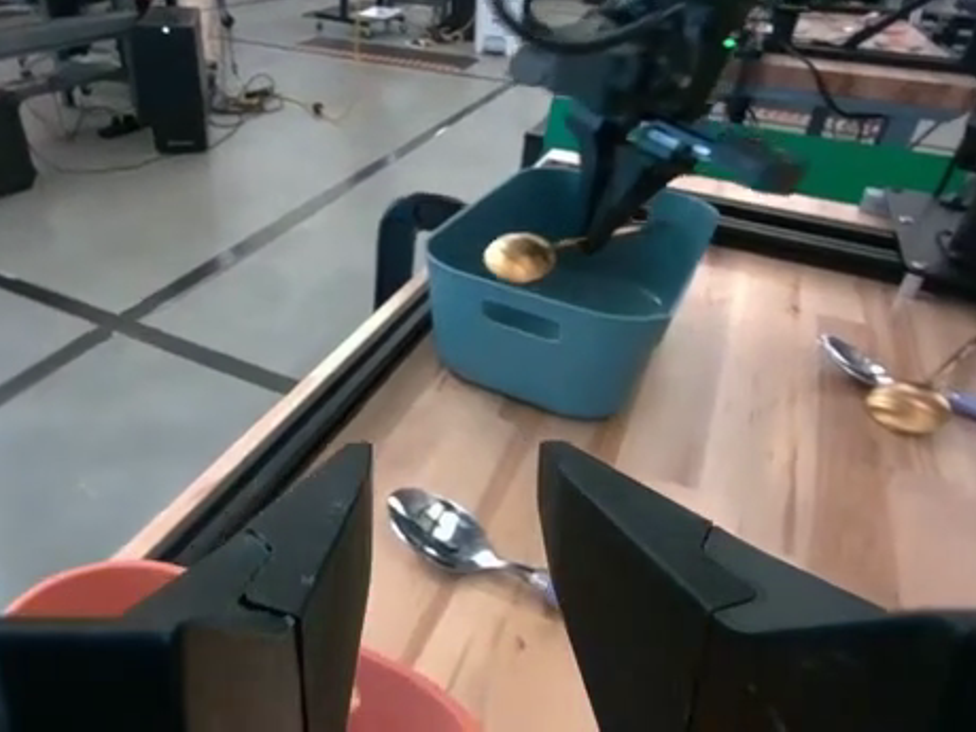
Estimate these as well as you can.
Does the gold spoon @ x=907, y=404 appear on the left or right relative to the tool tip? right
From the camera, how far is the gold spoon @ x=907, y=404? around 42.0 centimetres
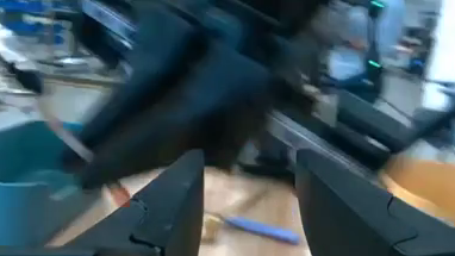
Does the handle @ x=282, y=235 appear on the left or right relative to the tool tip? right
From the camera, how far is the handle @ x=282, y=235? around 45.7 centimetres
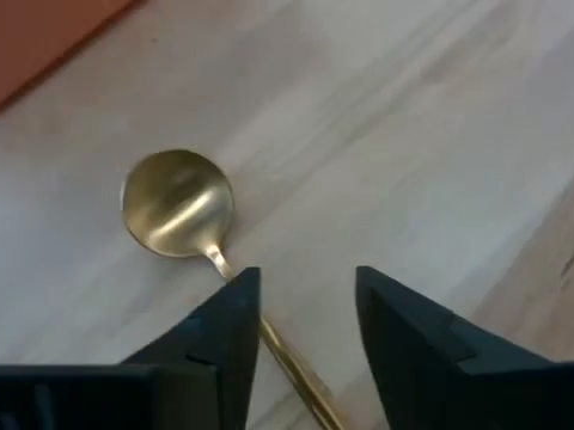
Does the gold spoon @ x=176, y=198 appear on the left or right relative to the tool tip? left
From the camera, how far is the gold spoon @ x=176, y=198? around 14.2 centimetres
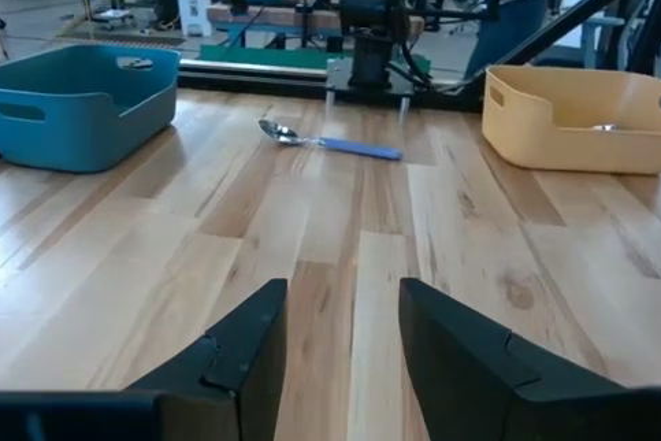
Does the handle @ x=378, y=151 appear on the left or right relative to the tool tip? right
From the camera, how far is the handle @ x=378, y=151? around 48.7 centimetres
